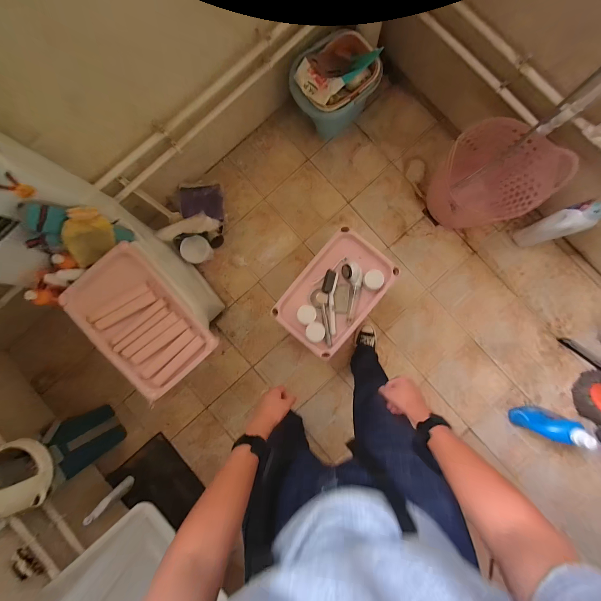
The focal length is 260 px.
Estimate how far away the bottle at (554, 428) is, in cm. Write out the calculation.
Edges: (508, 410), (600, 445)
Physical span ≈ 41.7 cm
Span in the image = √((600 − 508)² + (445 − 410)²) = 98 px
Distance = focal length × physical span / span in the image = 260 × 41.7 / 98 = 110.6 cm
